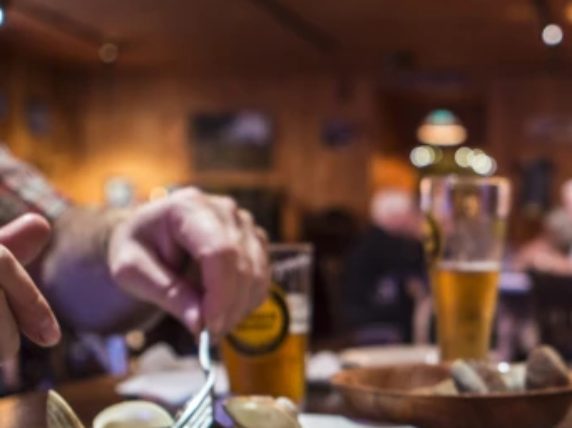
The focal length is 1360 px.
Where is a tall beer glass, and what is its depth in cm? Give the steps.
Position in the image: (465, 258)
Opposite edges: (464, 358), (465, 178)
Size in pixels = sqrt((465 - 464)^2 + (358 - 178)^2) = 180 px
Physical size ≈ 16.0 cm
Depth = focal length * physical size / size in pixels = 1360 * 16.0 / 180 = 120.9 cm
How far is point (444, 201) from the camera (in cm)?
120.2
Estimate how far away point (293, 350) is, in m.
1.131
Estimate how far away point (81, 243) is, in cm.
118.2
